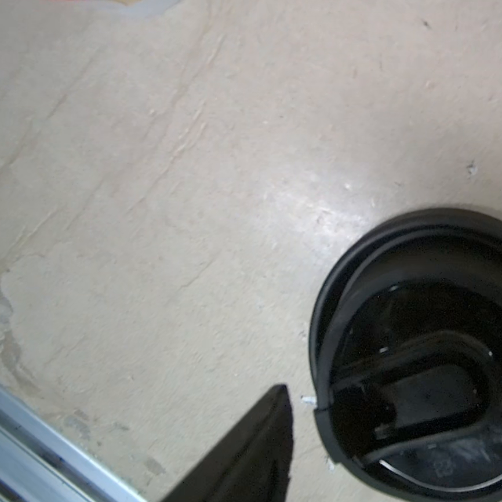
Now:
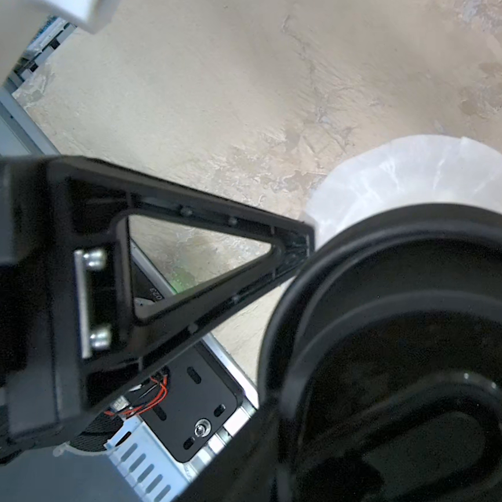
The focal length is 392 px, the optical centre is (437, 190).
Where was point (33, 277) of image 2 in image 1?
moved
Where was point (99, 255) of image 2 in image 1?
moved
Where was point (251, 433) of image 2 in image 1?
on the gripper
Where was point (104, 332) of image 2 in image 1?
moved
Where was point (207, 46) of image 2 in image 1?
out of view
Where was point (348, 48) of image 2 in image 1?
out of view
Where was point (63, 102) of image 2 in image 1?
out of view
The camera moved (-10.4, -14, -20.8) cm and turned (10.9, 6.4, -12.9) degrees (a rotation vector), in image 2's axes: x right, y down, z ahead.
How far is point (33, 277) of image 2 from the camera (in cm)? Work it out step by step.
Same point in image 1: it moved, so can't triangulate
Depth: about 10.6 cm
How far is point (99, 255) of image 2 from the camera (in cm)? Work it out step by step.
Same point in image 1: it moved, so can't triangulate
Depth: about 11.6 cm
